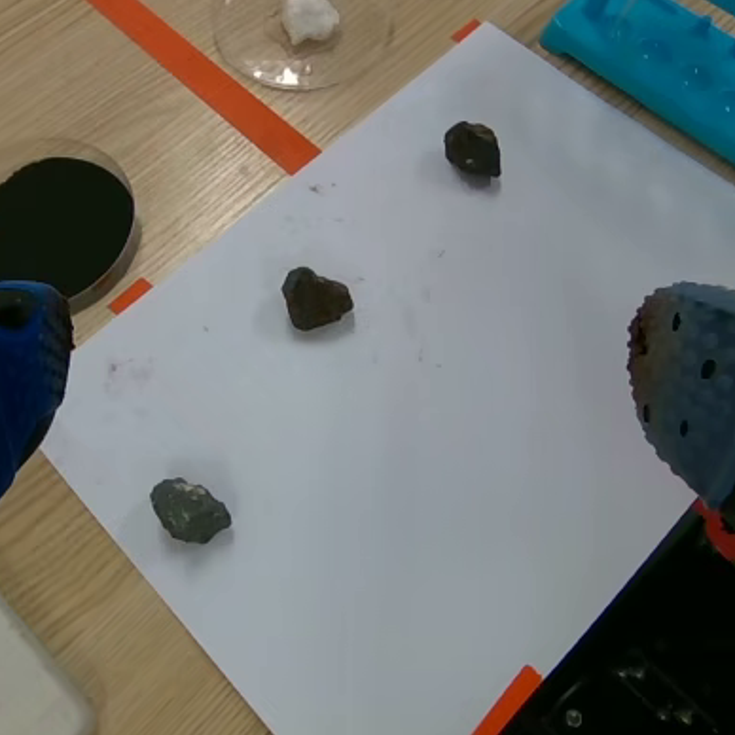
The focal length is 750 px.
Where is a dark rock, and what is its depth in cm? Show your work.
Location: (188, 510)
Endpoints: (160, 483), (213, 536)
Size in the image = sqrt((213 - 160)^2 + (536 - 483)^2) = 75 px
Physical size: about 2.6 cm
Distance = focal length * physical size / size in the image = 750 * 2.6 / 75 = 26.0 cm
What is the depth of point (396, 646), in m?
0.256
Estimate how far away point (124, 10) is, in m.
0.392
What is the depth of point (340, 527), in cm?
27.4
